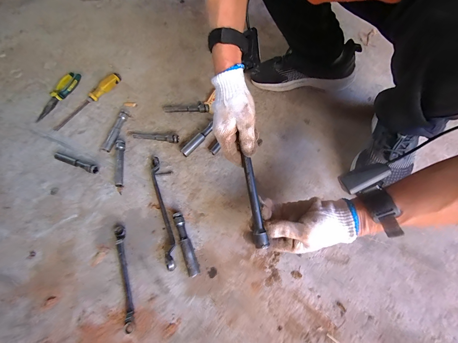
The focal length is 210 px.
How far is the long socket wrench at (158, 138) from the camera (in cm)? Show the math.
Opposite edges: (133, 137), (179, 138)
Real size across the view ≈ 12.3 cm
Size in the image = √((179 − 133)² + (138 − 137)²) = 46 px
Depth = focal length × real size ÷ size in the image = 210 × 12.3 ÷ 46 = 56.2 cm
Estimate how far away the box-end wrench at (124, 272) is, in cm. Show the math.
Opposite edges: (119, 223), (130, 332)
Real size across the view ≈ 21.8 cm
Size in the image = √((130 − 119)² + (332 − 223)²) = 110 px
Depth = focal length × real size ÷ size in the image = 210 × 21.8 ÷ 110 = 41.6 cm
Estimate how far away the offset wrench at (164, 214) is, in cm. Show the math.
Opposite edges: (160, 162), (165, 261)
Real size across the view ≈ 22.1 cm
Size in the image = √((165 − 160)² + (261 − 162)²) = 99 px
Depth = focal length × real size ÷ size in the image = 210 × 22.1 ÷ 99 = 46.9 cm
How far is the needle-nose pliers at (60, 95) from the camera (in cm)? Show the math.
Opposite edges: (76, 73), (36, 122)
Real size across the view ≈ 19.4 cm
Size in the image = √((76 − 36)² + (122 − 73)²) = 63 px
Depth = focal length × real size ÷ size in the image = 210 × 19.4 ÷ 63 = 64.7 cm
